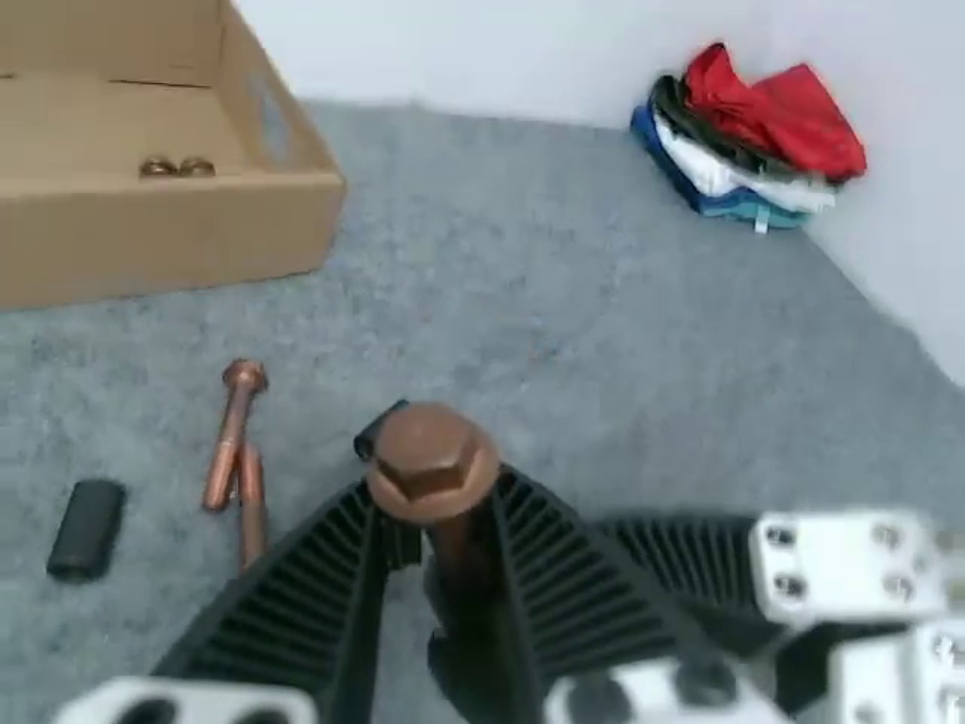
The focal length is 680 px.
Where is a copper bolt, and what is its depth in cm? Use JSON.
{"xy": [246, 377], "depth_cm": 31.8}
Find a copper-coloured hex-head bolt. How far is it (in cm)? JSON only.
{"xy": [156, 166], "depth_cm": 37.8}
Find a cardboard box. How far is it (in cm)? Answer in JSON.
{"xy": [112, 83], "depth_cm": 42.9}
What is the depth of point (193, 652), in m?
0.08
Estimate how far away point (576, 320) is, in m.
0.46
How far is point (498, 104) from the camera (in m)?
0.60
